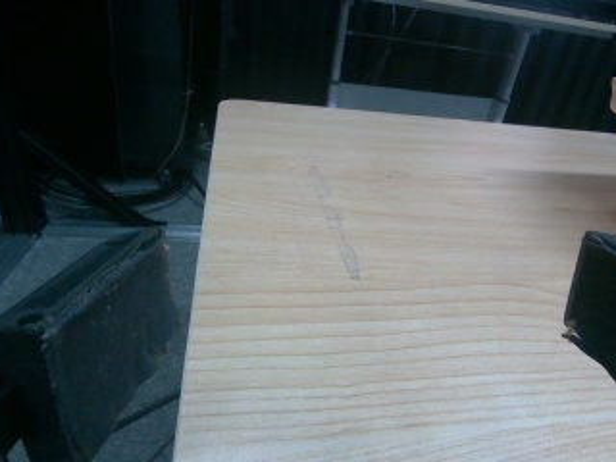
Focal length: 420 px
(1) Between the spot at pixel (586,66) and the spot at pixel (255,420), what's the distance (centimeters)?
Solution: around 157.6 centimeters
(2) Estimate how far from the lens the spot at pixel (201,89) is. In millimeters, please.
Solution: around 1132 millimeters
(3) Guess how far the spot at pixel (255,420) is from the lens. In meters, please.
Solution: around 0.140 meters
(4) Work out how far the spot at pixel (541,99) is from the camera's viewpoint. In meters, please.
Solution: around 1.320 meters
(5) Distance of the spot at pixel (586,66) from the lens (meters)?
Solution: around 1.283 meters
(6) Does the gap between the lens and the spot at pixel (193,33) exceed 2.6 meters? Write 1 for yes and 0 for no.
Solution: 0
